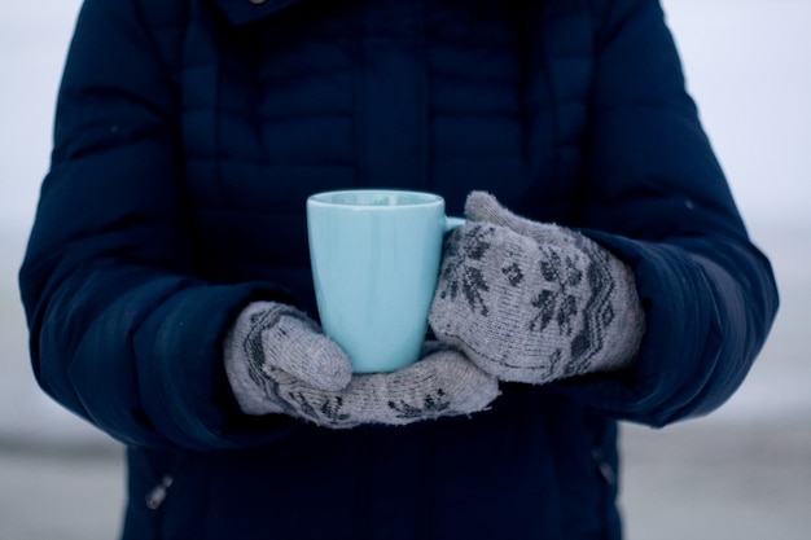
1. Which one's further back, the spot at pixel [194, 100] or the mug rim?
the spot at pixel [194, 100]
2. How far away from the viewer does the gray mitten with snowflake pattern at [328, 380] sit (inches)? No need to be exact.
30 in
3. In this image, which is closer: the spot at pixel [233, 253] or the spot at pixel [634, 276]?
the spot at pixel [634, 276]
